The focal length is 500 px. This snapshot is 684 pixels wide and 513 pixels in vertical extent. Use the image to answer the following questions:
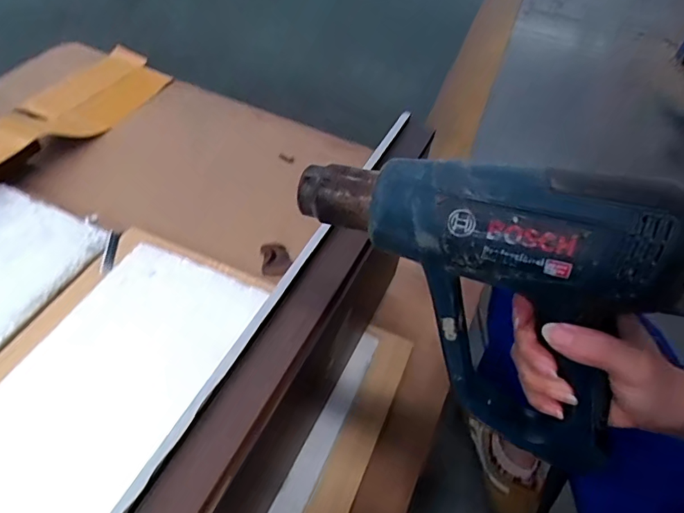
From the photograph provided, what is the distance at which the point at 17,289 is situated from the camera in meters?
0.81

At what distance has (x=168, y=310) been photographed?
74.4cm

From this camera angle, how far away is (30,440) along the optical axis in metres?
0.66

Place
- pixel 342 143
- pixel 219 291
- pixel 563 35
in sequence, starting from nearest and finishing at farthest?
pixel 219 291 < pixel 342 143 < pixel 563 35

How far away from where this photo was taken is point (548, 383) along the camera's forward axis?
0.31 meters

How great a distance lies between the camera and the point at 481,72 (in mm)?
1213

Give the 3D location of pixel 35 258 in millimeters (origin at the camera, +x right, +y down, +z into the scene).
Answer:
(-512, 3, 824)

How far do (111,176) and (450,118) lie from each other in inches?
36.79

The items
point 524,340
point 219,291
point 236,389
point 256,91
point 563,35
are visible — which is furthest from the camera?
point 256,91

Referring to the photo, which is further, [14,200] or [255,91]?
[255,91]

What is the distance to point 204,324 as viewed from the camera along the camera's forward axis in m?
0.75

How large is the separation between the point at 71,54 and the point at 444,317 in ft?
3.78

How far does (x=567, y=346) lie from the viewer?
28.8 cm

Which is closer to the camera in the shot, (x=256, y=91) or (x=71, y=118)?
(x=71, y=118)

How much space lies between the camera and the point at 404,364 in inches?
29.43

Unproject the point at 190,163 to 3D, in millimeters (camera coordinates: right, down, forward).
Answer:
(-319, -194, 1041)

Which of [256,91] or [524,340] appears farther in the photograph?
[256,91]

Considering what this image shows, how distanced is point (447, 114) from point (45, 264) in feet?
3.62

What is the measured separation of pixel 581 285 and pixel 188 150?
0.93 metres

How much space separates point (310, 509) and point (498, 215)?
490 mm

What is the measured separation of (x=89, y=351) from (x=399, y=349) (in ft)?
1.48

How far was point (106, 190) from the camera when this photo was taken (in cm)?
100.4

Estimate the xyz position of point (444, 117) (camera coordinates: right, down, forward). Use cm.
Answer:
(30.1, -40.8, 147.4)
